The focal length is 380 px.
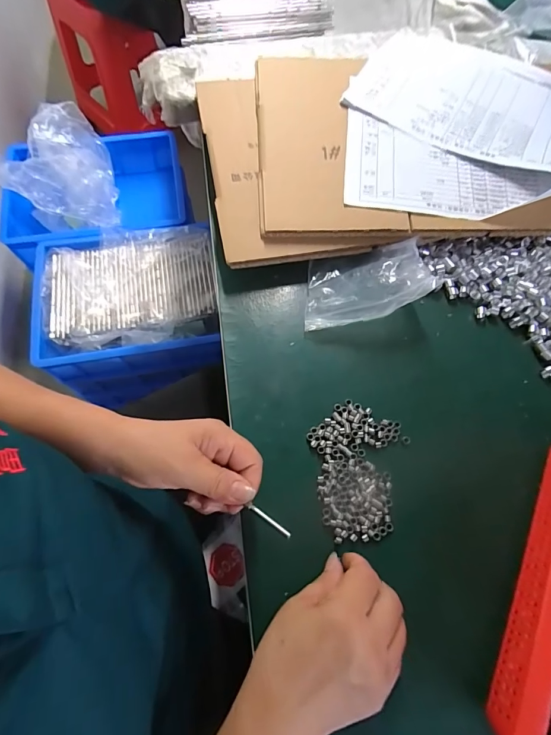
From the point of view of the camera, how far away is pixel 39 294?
814 millimetres

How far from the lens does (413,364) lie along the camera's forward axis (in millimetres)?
421

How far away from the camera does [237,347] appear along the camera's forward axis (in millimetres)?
413

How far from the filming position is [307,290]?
43.8cm

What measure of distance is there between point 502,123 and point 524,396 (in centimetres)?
34.3

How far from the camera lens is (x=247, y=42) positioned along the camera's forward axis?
574 mm

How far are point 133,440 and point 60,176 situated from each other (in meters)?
0.833

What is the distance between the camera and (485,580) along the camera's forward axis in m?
0.356

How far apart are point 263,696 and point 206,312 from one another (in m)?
0.673

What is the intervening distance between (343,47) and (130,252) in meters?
0.566

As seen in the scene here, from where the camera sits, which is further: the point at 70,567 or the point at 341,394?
the point at 341,394

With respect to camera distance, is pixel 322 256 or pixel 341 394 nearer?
pixel 341 394

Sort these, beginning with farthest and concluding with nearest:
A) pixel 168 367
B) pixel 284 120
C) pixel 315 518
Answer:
pixel 168 367
pixel 284 120
pixel 315 518

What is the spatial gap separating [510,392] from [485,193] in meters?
0.234

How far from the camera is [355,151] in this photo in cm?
46.6

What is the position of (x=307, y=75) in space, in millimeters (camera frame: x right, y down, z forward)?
(42, -386, 506)

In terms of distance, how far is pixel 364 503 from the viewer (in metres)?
0.349

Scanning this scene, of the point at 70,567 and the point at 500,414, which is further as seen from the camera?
the point at 500,414

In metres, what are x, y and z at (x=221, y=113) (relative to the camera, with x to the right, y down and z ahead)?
(-0.071, -0.331, 0.500)

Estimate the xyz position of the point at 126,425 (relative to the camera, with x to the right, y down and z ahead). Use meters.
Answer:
(-0.119, 0.047, 0.306)

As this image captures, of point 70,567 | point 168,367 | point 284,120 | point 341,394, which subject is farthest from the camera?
point 168,367

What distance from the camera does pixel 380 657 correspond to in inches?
10.12

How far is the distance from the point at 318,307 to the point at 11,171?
0.808 m
